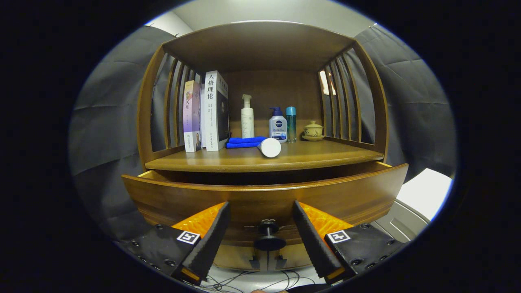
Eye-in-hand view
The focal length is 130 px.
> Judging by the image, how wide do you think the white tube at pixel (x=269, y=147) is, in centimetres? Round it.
4 cm
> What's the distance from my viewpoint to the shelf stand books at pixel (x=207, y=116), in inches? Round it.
13 in
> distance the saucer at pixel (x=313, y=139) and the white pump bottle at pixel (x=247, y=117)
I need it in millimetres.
247 mm
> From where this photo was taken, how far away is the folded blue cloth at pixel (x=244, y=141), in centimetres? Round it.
38 cm
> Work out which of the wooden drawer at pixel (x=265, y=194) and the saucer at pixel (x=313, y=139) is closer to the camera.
the wooden drawer
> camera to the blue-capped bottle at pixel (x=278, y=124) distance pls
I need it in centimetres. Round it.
43 cm
